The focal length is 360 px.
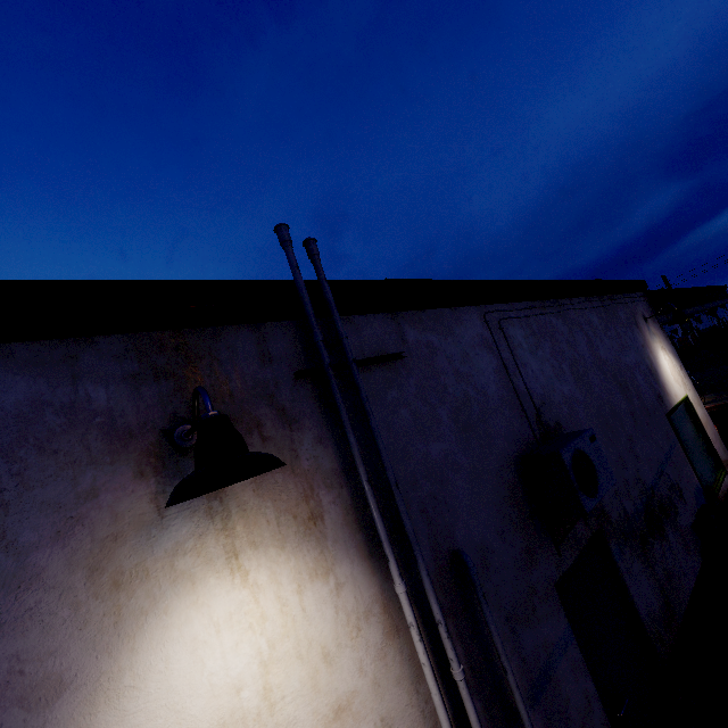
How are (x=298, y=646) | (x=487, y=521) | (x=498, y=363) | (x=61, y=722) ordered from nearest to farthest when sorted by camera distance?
1. (x=61, y=722)
2. (x=298, y=646)
3. (x=487, y=521)
4. (x=498, y=363)

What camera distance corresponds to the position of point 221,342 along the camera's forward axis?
7.07 ft

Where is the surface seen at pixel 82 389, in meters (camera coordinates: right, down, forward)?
(-1.31, 0.12, 1.70)

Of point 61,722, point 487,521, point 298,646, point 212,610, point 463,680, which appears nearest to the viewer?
point 61,722

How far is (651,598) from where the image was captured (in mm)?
3893

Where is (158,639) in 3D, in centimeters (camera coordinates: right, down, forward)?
(-87, 117, 155)

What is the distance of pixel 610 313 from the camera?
6.34 metres

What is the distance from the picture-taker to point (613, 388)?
529cm

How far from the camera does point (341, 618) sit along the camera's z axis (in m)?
2.01

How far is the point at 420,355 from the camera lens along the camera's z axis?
10.3ft

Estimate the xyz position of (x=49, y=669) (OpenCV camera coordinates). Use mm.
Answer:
(-1164, 1131, 1348)

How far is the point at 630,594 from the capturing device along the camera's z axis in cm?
370

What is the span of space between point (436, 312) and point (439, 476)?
152cm

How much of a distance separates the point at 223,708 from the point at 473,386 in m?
2.77

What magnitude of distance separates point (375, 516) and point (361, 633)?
61 centimetres

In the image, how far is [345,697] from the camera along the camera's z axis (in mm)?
1879

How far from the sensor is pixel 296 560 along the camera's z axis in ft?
6.48

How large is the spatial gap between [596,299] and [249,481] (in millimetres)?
6450

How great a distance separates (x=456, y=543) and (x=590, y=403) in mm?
3144

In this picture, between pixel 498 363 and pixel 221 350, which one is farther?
pixel 498 363

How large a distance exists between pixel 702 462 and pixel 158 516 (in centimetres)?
865

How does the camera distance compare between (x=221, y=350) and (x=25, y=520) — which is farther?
(x=221, y=350)
